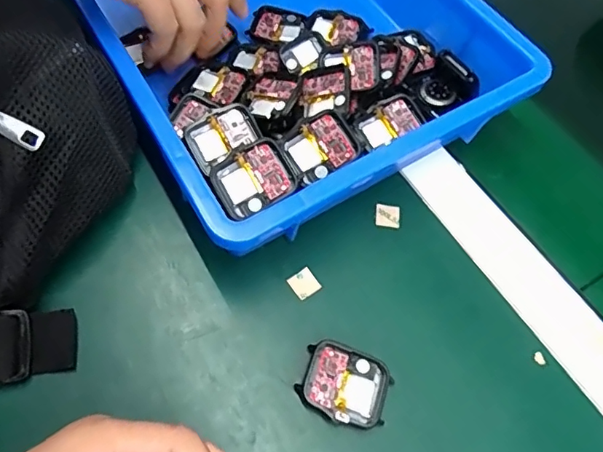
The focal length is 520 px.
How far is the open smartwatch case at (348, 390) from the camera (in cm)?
28.6
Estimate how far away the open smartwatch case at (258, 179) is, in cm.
29.1
